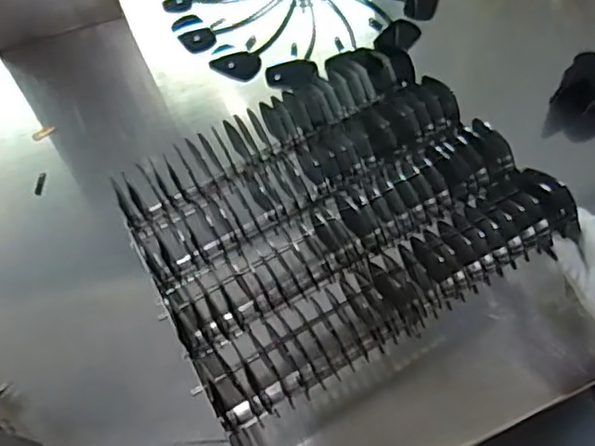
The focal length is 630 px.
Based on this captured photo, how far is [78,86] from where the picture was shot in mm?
732

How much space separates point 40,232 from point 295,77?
31.1cm

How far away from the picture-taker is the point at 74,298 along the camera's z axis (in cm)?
65.2

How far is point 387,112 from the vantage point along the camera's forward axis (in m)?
0.560

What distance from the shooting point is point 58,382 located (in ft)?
2.063

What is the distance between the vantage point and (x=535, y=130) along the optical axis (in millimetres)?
708

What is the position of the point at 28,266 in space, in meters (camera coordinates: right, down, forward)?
(-0.260, 0.043, 0.651)

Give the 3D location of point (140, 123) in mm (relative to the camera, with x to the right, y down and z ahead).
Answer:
(-164, -106, 701)

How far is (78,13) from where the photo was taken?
74.0 centimetres

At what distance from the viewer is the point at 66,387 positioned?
627mm

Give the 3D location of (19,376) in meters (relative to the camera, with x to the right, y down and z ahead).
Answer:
(-0.259, 0.146, 0.624)

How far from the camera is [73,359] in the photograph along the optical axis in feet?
2.086

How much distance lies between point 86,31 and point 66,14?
36mm

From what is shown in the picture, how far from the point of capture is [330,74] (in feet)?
2.331
